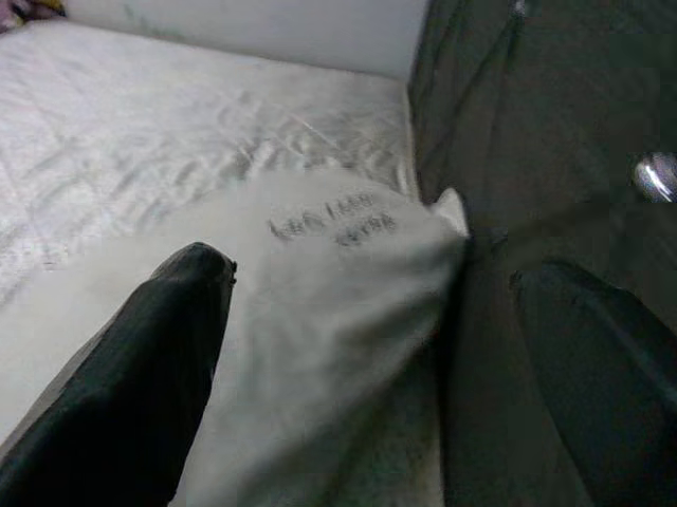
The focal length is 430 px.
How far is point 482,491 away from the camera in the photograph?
318 mm

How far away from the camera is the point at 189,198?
684 millimetres

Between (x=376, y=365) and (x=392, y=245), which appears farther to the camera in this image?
(x=392, y=245)

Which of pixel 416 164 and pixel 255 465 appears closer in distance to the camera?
pixel 255 465

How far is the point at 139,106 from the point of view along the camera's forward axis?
0.894 metres

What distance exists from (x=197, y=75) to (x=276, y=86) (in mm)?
193

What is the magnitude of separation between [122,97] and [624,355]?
41.02 inches

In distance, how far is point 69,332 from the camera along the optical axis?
0.297 metres

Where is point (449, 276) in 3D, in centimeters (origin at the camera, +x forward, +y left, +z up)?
(42.3, -11.1, -2.5)

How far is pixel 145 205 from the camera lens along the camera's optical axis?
0.657m

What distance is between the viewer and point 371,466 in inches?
15.42

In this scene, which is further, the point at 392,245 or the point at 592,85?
the point at 392,245

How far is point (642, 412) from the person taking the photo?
2.46 inches

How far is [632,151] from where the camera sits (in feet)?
0.719

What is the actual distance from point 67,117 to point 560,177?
34.72 inches

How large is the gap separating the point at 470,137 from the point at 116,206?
0.511 m

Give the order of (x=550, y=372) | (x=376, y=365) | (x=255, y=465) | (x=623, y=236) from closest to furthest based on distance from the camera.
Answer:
(x=550, y=372) < (x=623, y=236) < (x=255, y=465) < (x=376, y=365)

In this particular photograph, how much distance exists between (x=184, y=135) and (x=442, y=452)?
2.311 ft

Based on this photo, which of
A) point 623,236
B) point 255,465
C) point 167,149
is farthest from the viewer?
point 167,149

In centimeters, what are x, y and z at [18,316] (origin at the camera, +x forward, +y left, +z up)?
(32.3, 23.7, -4.9)

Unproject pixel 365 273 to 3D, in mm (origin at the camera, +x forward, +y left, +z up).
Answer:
(383, -26, -20)

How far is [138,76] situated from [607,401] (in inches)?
44.95

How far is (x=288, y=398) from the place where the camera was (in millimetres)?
287
